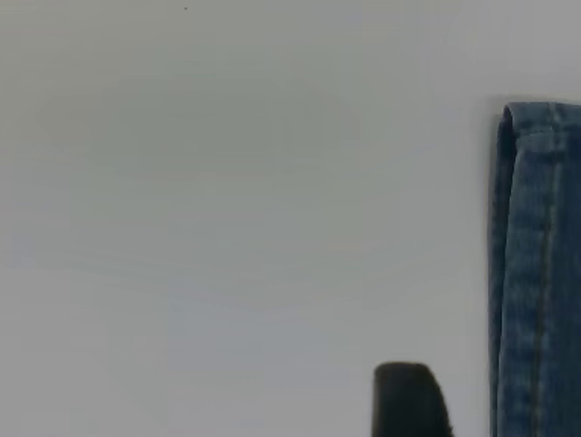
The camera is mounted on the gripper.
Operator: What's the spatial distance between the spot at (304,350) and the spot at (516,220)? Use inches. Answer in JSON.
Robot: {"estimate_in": 4.1}
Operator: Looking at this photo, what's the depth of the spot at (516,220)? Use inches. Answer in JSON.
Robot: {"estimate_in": 15.5}
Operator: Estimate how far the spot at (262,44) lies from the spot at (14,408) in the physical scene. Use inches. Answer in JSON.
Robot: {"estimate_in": 7.5}
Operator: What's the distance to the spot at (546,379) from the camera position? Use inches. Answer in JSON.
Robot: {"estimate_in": 14.7}
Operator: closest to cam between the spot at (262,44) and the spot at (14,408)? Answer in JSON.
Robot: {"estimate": "spot at (14,408)"}
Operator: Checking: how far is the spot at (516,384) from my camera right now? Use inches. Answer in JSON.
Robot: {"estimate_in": 14.7}
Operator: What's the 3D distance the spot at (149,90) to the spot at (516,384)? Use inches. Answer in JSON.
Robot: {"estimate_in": 7.8}
